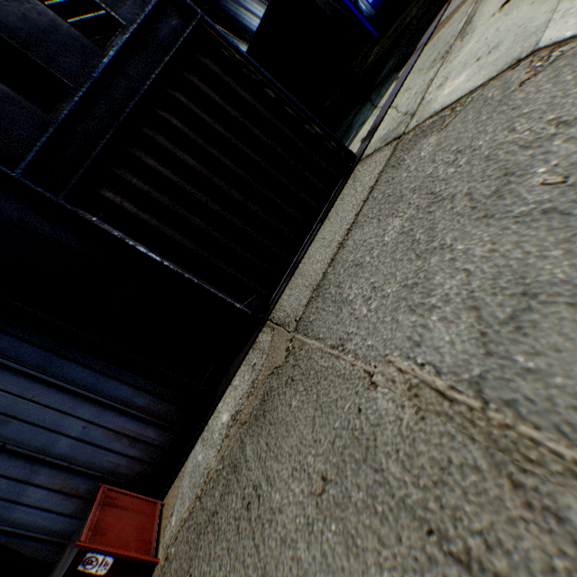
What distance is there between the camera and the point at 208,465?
4.85m

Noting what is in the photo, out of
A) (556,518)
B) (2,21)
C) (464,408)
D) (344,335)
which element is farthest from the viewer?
(2,21)

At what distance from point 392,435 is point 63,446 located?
617cm

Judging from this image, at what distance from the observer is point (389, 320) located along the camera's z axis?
3.10 meters

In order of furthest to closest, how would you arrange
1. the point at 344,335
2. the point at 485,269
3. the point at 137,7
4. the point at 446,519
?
the point at 137,7 → the point at 344,335 → the point at 485,269 → the point at 446,519

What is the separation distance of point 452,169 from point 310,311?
109 inches

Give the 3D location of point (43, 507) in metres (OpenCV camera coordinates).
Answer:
(-4.52, 4.03, 5.32)

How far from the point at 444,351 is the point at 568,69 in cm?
337

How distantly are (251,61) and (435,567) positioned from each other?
7985mm

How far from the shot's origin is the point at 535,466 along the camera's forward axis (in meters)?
1.76

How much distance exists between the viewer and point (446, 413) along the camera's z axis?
224 centimetres

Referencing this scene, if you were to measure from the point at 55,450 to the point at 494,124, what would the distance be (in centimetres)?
859

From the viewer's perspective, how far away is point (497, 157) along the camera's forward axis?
10.3 ft

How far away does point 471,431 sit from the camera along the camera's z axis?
2.07 meters

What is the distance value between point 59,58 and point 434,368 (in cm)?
749

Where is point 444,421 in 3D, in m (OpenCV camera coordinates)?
(1.20, 1.02, 2.22)

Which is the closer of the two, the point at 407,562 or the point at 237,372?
the point at 407,562

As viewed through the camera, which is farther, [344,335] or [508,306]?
[344,335]

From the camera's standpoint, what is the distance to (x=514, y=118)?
3240mm

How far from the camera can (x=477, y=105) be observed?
3.95 metres

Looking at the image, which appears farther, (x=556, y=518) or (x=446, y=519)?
(x=446, y=519)

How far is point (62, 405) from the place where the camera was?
5.37 meters

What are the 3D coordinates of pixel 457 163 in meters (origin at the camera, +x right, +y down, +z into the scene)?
(2.11, -1.56, 3.60)
